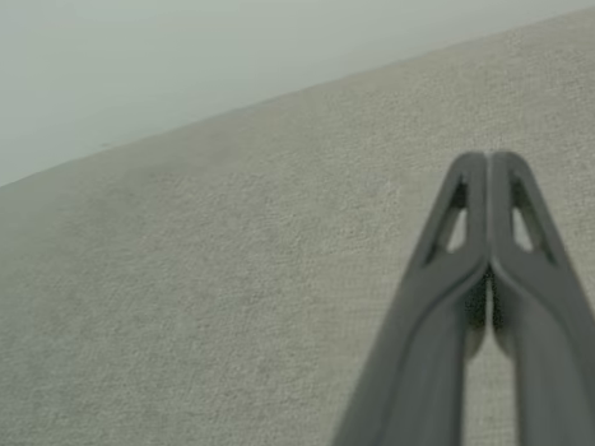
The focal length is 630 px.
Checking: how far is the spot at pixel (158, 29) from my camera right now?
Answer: Approximately 0.768 metres.
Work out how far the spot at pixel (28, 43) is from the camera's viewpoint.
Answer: Approximately 0.845 metres.
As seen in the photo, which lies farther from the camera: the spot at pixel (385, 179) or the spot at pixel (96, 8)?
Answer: The spot at pixel (96, 8).
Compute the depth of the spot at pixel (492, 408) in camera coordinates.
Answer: Approximately 0.232 metres.
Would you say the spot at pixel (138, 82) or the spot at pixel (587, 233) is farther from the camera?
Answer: The spot at pixel (138, 82).
